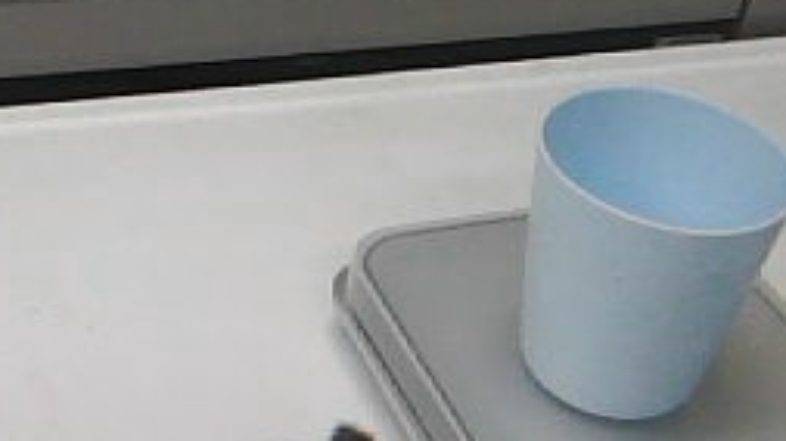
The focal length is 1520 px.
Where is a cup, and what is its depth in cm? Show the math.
Location: (635, 293)
Edge pixels: (553, 397), (698, 101)
Apparent span = √((698 − 553)² + (397 − 101)²) = 330 px
True span ≈ 10.1 cm
Depth = focal length × true span / apparent span = 1520 × 10.1 / 330 = 46.5 cm
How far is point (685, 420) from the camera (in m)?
0.47
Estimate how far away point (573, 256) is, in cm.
43.5
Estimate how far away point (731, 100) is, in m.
0.72
